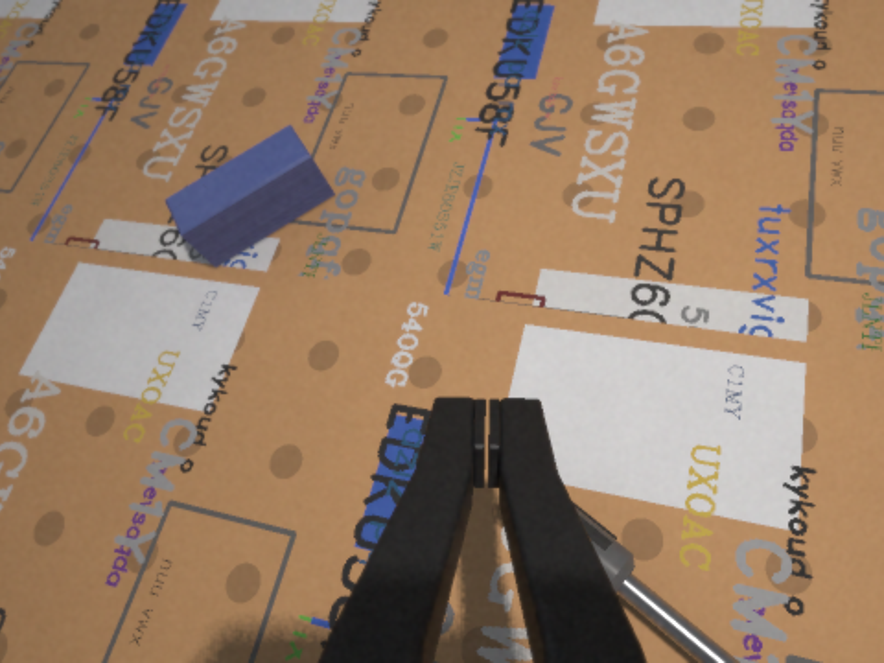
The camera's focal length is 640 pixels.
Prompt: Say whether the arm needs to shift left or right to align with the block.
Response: Left

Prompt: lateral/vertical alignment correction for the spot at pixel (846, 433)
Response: 12.7 centimetres right; 5.1 centimetres down

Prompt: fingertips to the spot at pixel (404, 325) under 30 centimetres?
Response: Yes

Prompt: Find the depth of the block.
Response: About 29.0 centimetres

